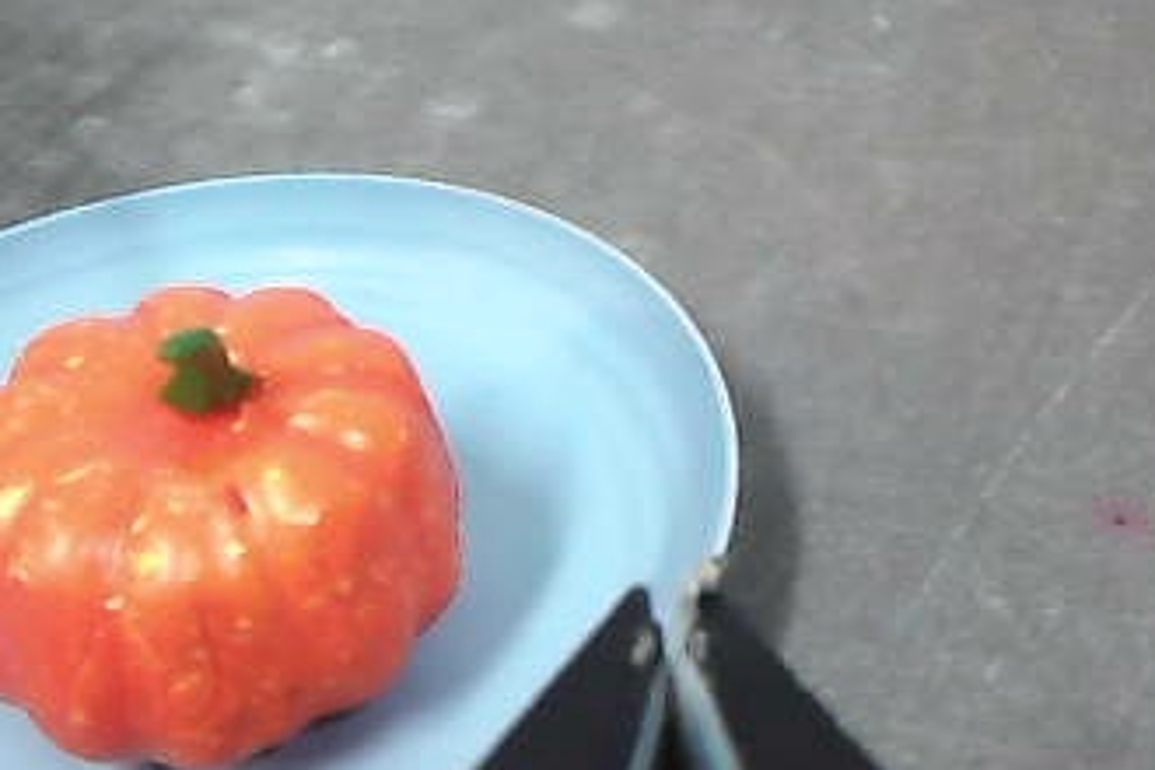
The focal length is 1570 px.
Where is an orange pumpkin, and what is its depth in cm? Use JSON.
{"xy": [204, 495], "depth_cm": 22.9}
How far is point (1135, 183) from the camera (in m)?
0.374
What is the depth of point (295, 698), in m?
0.237
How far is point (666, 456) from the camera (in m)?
0.296
